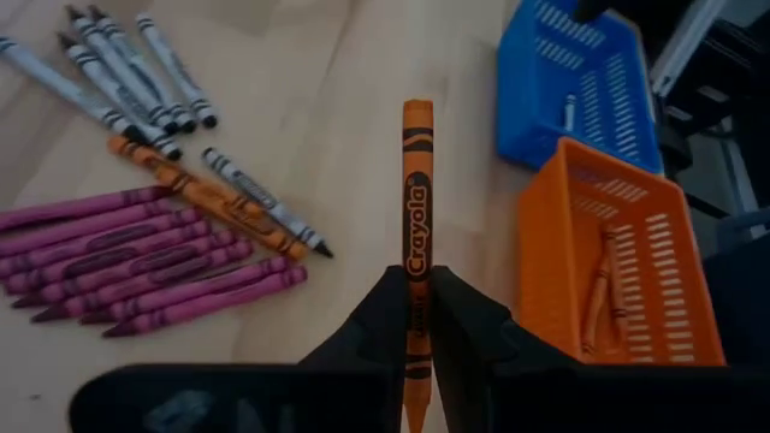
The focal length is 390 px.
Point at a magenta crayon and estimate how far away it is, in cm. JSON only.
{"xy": [212, 302], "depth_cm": 18.7}
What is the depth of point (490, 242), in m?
0.271
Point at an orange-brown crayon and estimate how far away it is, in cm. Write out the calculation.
Pixel: (231, 208)
Endpoints: (110, 138), (307, 252)
Span in the image = √((307 - 110)² + (252 - 138)²) = 228 px
True span ≈ 11.5 cm
Distance from the camera = focal length × true span / span in the image = 390 × 11.5 / 228 = 19.7 cm
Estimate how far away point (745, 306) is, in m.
0.847
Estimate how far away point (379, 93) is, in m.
0.283
